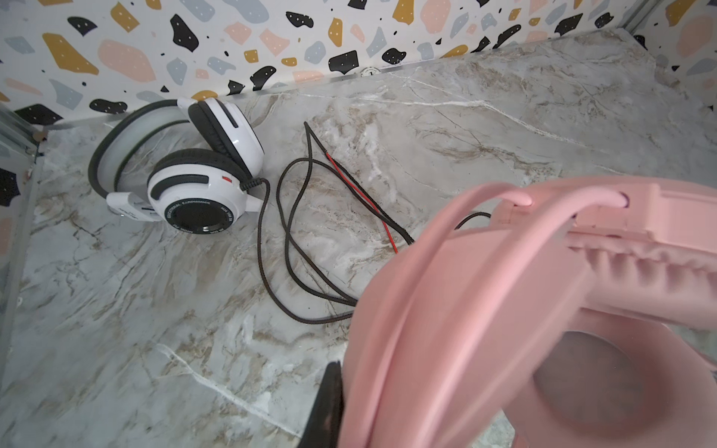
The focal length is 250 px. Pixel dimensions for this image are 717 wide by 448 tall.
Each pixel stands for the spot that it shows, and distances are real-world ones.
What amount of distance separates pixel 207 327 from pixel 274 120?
0.303 meters

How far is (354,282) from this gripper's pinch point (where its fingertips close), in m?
0.221

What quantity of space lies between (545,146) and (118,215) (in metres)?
0.633

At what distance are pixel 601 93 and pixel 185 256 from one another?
741 mm

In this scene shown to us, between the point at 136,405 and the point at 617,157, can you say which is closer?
the point at 136,405

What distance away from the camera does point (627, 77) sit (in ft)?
1.590

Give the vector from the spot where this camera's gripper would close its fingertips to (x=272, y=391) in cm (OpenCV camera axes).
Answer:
(-8.6, 10.4, 17.4)

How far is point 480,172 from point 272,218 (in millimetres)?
318

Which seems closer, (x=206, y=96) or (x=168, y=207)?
(x=168, y=207)

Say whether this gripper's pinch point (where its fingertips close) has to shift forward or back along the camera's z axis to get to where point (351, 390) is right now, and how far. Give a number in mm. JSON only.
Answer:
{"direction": "back", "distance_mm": 30}

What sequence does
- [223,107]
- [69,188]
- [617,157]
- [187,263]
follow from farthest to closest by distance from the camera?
[617,157] → [69,188] → [187,263] → [223,107]

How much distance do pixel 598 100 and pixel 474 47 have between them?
0.803 ft

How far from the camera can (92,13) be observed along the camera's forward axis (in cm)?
31.7

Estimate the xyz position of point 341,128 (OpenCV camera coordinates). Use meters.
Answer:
(-0.021, -0.164, 0.409)

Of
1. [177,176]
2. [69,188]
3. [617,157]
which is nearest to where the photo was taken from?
[177,176]

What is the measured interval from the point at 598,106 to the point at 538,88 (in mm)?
107

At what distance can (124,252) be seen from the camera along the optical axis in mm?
319

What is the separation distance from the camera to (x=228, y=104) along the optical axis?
0.981 feet

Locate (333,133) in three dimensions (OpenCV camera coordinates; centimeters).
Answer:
(-3.3, -15.5, 40.5)

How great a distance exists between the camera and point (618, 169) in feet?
1.310

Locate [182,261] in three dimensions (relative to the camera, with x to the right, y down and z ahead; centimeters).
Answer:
(-21.6, 3.1, 31.7)

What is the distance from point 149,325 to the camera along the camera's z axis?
0.945 feet

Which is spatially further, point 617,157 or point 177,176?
point 617,157

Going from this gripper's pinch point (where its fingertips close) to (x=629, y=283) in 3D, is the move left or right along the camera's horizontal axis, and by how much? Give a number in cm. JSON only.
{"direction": "right", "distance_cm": 9.7}

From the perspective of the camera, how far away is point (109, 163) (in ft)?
1.129

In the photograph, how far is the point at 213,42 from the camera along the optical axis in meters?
0.381

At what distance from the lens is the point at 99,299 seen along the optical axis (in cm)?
29.7
